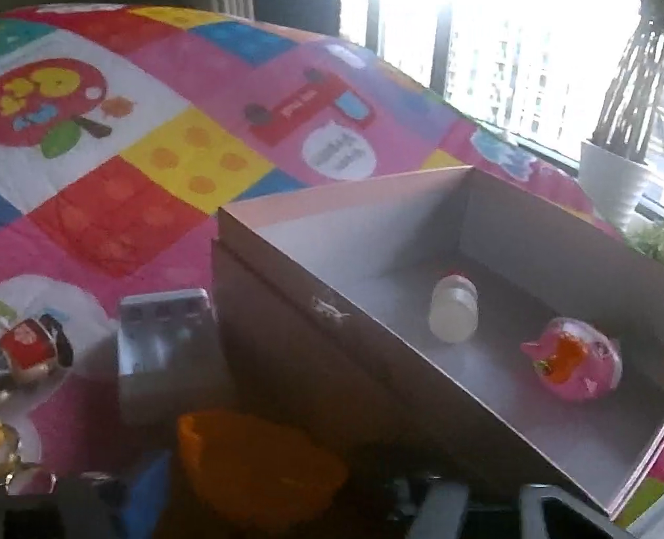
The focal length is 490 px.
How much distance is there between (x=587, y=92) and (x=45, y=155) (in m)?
2.506

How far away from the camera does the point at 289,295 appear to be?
0.598ft

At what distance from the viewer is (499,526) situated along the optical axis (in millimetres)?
81

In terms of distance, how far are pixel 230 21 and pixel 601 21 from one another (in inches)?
85.45

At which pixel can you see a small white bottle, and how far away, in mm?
(453, 312), 245 mm

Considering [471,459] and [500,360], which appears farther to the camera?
[500,360]

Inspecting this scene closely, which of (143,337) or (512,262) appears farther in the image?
(512,262)

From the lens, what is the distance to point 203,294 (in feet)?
0.789

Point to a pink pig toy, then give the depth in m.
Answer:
(576, 360), 0.204 m

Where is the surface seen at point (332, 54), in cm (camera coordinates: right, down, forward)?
(0.7, -25.8, 55.2)

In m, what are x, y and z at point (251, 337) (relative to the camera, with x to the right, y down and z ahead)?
(-0.035, 0.029, 0.212)

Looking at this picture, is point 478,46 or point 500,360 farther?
point 478,46

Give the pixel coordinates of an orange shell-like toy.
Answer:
(258, 472)

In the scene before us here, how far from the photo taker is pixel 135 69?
0.419 m

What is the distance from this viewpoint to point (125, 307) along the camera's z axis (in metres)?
0.225

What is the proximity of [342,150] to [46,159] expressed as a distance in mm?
270

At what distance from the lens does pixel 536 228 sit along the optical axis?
29.6cm

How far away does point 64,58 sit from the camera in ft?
1.312

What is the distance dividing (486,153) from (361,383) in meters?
0.488

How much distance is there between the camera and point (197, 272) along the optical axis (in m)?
0.296
